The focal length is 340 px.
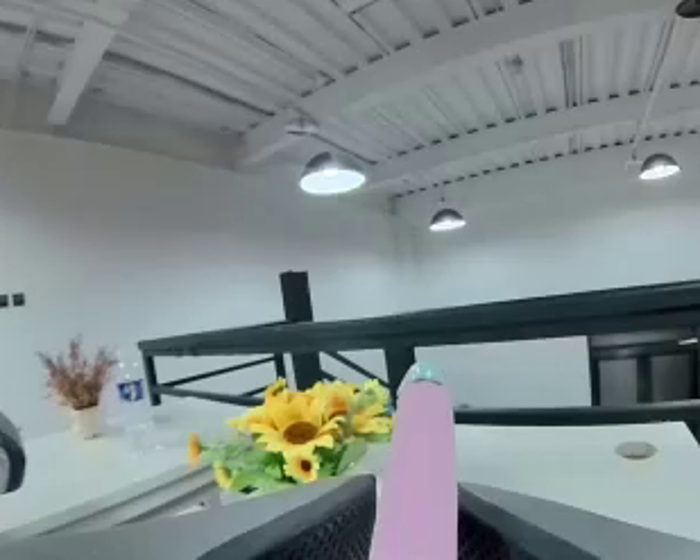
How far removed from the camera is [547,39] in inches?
71.92

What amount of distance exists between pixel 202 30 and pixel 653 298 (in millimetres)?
2711

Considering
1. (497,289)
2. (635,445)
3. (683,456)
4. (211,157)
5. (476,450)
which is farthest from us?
(497,289)

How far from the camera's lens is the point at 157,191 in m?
2.993

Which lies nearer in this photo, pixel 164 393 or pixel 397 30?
pixel 164 393

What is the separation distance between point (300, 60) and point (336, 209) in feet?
7.803

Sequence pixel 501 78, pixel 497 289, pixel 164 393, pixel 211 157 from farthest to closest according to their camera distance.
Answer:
pixel 497 289, pixel 211 157, pixel 501 78, pixel 164 393

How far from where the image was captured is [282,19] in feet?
6.483

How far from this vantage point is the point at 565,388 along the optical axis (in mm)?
3719

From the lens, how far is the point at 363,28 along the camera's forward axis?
2129 mm

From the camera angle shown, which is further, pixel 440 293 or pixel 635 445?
pixel 440 293

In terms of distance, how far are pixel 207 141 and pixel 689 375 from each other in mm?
6574

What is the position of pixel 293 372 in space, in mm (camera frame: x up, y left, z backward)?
(-693, 437, -2540)

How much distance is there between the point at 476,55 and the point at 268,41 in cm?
145.3

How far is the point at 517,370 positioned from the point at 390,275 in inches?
95.15

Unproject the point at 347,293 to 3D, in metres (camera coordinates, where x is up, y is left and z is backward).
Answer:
(-0.182, 0.034, -4.628)

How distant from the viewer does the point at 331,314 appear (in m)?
4.390

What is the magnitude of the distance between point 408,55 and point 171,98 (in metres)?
1.949

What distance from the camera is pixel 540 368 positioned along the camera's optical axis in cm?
389.7

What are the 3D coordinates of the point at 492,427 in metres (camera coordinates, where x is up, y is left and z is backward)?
(-0.269, -0.253, -0.550)

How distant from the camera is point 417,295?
17.292ft

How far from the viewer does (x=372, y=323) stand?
2.519ft

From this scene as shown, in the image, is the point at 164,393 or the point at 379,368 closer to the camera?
the point at 164,393
